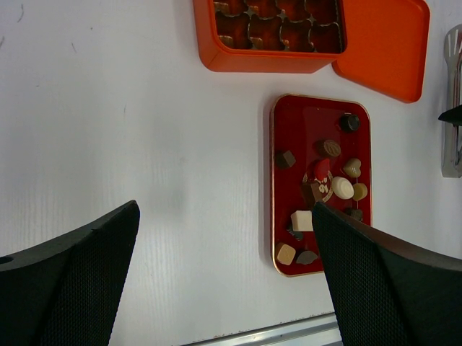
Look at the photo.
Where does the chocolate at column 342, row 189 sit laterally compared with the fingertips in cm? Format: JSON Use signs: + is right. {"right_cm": 16.4}
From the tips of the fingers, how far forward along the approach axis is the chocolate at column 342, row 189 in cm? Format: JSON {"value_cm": 16.0}
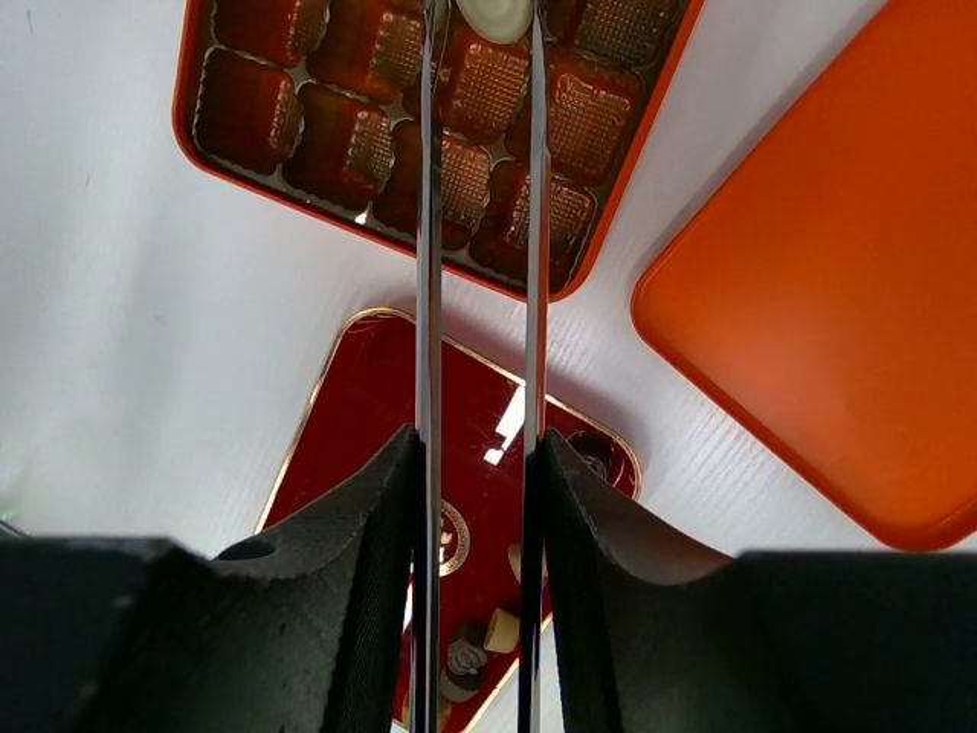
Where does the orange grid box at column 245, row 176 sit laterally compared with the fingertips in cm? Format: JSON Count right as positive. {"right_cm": -10.1}
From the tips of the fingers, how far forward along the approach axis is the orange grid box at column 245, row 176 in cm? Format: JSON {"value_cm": 13.8}
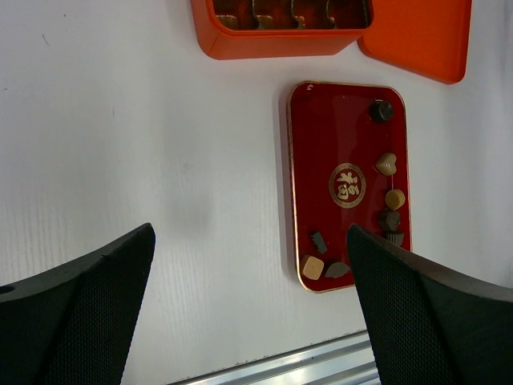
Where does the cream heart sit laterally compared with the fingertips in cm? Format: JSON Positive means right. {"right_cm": 16.9}
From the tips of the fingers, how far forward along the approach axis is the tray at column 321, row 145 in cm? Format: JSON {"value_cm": 20.2}
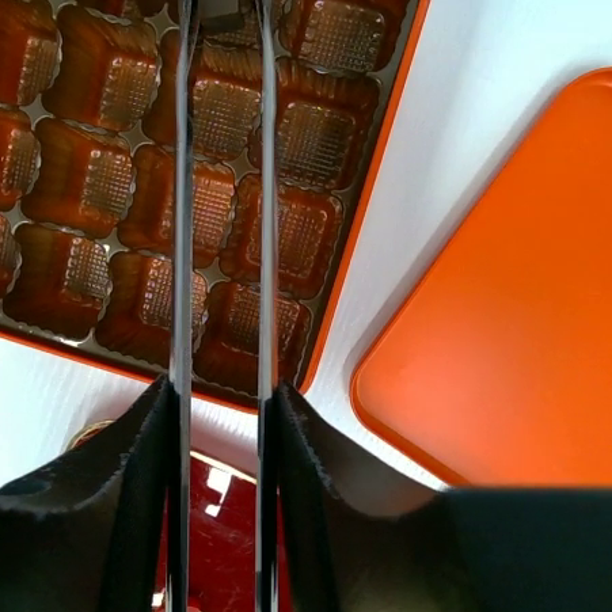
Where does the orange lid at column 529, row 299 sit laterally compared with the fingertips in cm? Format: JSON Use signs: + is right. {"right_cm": 13.7}
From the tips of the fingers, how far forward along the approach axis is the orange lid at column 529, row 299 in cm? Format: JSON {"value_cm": 8.1}
